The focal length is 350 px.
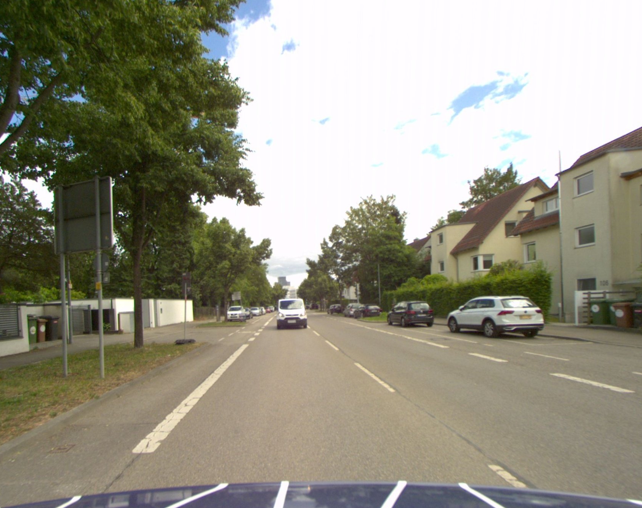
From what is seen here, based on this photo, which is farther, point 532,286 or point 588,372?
point 532,286

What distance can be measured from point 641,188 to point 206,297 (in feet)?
118

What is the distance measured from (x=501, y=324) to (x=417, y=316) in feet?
23.2

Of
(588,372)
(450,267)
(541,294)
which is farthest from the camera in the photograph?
(450,267)

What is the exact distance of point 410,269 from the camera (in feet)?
145

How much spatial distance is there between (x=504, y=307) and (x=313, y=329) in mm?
10864

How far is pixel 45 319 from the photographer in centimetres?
1254

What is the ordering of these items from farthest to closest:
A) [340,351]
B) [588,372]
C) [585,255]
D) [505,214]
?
1. [505,214]
2. [585,255]
3. [340,351]
4. [588,372]

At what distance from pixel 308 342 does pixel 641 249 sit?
16924 millimetres

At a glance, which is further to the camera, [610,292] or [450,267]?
[450,267]

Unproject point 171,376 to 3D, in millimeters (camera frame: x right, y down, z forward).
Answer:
(-3710, 2988, 7882)

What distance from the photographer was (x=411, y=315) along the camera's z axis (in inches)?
805

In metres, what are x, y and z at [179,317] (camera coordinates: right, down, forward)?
(-13.45, 5.98, 31.04)

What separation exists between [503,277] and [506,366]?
12749 millimetres

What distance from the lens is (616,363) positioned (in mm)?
8825

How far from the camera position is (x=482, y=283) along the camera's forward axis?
73.1 ft

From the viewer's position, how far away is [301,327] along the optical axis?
24.1m

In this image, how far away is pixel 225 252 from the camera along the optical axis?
93.3ft

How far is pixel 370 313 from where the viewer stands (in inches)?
1281

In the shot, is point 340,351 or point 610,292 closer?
point 340,351

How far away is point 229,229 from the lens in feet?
93.5

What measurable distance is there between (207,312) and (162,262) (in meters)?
7.54

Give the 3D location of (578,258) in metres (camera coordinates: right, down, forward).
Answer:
(14.04, 0.46, 20.96)
